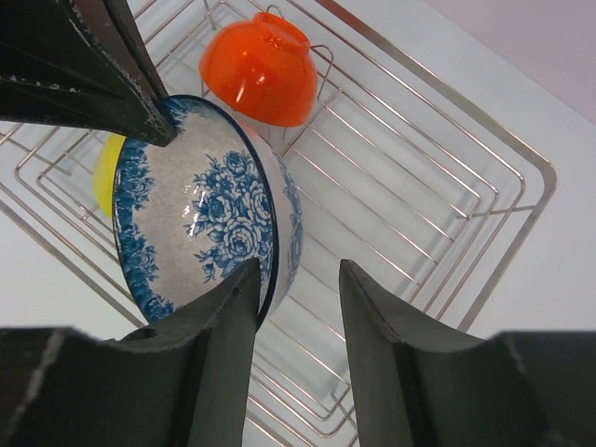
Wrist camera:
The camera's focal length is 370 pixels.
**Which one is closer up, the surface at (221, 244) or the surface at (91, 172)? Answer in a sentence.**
Between the surface at (221, 244) and the surface at (91, 172), the one that comes first in depth is the surface at (221, 244).

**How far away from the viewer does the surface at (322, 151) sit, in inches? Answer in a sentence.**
From where the picture was taken, the surface at (322, 151) is about 15.9 inches away.

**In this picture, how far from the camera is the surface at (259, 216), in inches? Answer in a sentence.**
Seen from the camera, the surface at (259, 216) lies at a depth of 7.8 inches.

